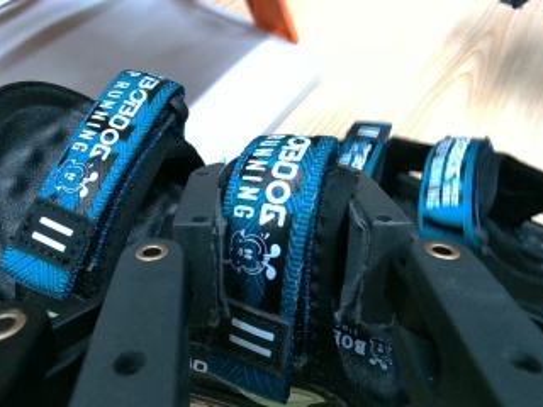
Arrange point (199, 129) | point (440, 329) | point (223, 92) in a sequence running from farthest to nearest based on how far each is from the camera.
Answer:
point (223, 92) → point (199, 129) → point (440, 329)

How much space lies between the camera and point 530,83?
0.324 meters

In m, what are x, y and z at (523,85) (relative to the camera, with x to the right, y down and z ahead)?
(0.212, -0.100, 0.322)

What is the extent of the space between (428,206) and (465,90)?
21.4 cm

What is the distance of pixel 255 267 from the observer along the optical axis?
0.305ft

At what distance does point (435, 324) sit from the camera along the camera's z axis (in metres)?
0.064

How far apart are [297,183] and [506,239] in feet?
0.403

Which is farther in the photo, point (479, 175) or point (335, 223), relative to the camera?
point (479, 175)

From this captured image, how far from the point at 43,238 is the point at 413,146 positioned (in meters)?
0.167

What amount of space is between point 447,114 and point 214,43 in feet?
0.623

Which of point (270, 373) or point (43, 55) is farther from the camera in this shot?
point (43, 55)

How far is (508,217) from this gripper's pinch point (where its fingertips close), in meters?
0.147

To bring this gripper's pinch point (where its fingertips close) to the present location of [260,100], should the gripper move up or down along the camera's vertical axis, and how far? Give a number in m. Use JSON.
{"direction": "up", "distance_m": 0.068}

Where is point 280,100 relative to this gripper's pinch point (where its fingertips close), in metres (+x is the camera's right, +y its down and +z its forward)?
(0.008, -0.068, 0.154)

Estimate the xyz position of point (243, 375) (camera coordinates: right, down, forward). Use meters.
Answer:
(-0.007, 0.044, 0.095)

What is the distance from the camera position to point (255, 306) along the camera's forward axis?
0.308 feet

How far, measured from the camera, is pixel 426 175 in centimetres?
15.3

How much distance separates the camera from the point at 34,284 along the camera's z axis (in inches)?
3.84

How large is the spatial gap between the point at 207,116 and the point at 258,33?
0.103 m

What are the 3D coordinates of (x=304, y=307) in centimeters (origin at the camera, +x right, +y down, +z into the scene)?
(0.8, 2.7, 9.5)

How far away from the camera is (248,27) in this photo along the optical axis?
30.5cm

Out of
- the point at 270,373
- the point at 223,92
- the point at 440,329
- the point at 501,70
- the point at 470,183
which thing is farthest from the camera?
the point at 501,70

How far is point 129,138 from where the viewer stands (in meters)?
0.105

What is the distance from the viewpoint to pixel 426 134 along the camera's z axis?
10.88 inches

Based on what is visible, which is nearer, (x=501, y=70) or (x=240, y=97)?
(x=240, y=97)

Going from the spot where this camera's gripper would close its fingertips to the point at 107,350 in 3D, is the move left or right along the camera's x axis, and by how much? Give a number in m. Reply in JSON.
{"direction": "left", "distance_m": 0.022}
